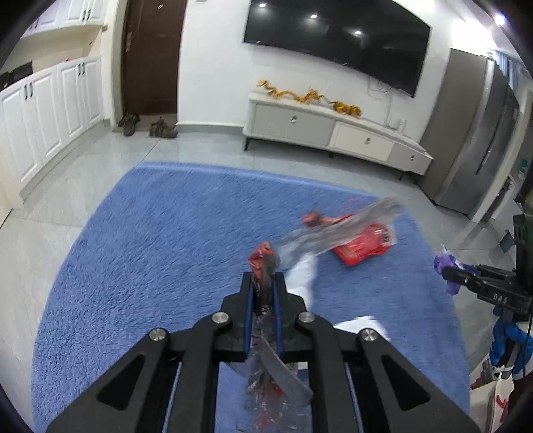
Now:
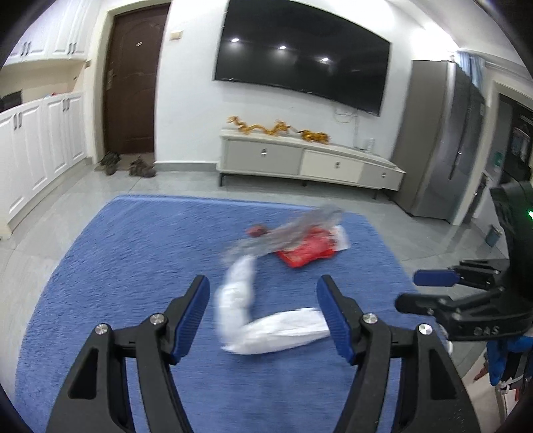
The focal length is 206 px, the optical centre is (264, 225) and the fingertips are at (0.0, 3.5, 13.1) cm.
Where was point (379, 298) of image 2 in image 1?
[426, 304]
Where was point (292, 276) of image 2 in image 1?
[346, 274]
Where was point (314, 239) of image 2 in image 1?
[368, 233]
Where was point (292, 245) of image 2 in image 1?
[348, 240]
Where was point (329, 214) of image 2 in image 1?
[388, 209]
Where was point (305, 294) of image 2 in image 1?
[360, 296]
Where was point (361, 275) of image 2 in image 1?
[409, 277]
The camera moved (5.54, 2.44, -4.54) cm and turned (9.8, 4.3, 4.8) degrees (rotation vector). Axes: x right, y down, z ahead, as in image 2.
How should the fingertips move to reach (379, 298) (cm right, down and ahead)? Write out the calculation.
Match in image 1: (426, 304)
Lens distortion: too large to triangulate
Estimated depth ≈ 27.0 cm
Right of the camera ≈ 18.0 cm
Down from the camera ≈ 11.4 cm
Offset = (right, down, depth) − fingertips = (18.0, 11.4, 27.0) − (0.0, 3.5, 13.1) = (18.0, 7.9, 13.9) cm
Between the fingers? no
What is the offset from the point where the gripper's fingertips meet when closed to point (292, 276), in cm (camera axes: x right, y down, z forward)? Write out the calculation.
Match in image 1: (346, 274)
Lens distortion: too large to triangulate
Estimated depth ≈ 28.9 cm
Right of the camera ≈ 4.1 cm
Down from the camera ≈ 7.4 cm
Offset = (right, down, depth) − fingertips = (4.1, 7.4, 28.9) − (0.0, 3.5, 13.1) = (4.1, 3.9, 15.8) cm
Between the fingers? no
